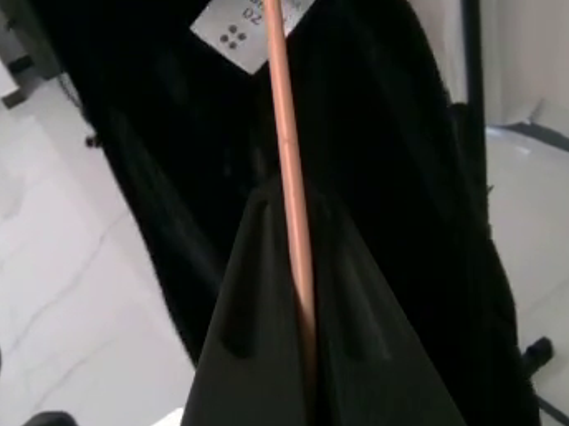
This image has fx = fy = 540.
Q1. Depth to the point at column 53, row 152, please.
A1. about 264 centimetres

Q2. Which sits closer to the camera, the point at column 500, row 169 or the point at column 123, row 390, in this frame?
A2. the point at column 123, row 390

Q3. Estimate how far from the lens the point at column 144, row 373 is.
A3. about 144 centimetres

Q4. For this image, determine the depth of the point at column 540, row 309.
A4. about 130 centimetres

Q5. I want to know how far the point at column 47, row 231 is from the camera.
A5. about 210 centimetres

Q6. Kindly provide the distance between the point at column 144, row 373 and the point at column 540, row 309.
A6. about 101 centimetres

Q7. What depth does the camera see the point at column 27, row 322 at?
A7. about 172 centimetres

